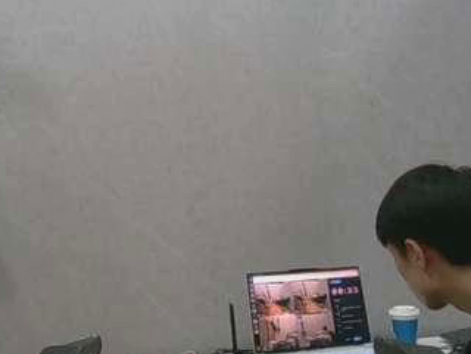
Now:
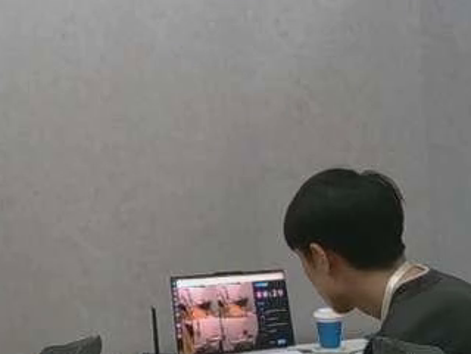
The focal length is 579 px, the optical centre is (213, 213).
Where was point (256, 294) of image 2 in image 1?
[332, 291]
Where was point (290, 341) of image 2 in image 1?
[366, 338]
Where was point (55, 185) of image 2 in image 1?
[131, 183]
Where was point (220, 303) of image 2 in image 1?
[298, 299]
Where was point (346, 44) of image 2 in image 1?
[419, 39]
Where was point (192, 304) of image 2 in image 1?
[271, 300]
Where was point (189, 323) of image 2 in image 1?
[269, 319]
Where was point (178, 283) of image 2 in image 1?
[254, 280]
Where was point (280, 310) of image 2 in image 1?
[355, 307]
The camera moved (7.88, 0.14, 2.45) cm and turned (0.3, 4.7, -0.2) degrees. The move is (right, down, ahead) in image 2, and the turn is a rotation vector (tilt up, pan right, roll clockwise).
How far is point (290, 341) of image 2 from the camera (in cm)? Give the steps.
In image 1: (366, 338)
Lens distortion: small
Corrected for the turn = (366, 338) rotated by (-0.3, -4.7, 0.2) degrees = (316, 339)
Parallax in x = 316 - 290 = 26 px
Pixels from centre = 316 - 213 = 103 px
Depth = (focal length * move right - pixels from centre * move ahead) / parallax = (579 * 7.88 - 103 * 2.45) / 26 = (4562.52 - 252.35) / 26 = 4310.17 / 26 = 165.8 cm
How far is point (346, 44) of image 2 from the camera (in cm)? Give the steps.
In image 1: (419, 39)
Lens distortion: small
Corrected for the turn = (419, 39) rotated by (-0.3, -4.7, 0.2) degrees = (367, 47)
Parallax in x = 367 - 346 = 21 px
Pixels from centre = 367 - 213 = 154 px
Depth = (focal length * move right - pixels from centre * move ahead) / parallax = (579 * 7.88 - 154 * 2.45) / 21 = (4562.52 - 377.3) / 21 = 4185.22 / 21 = 199.3 cm
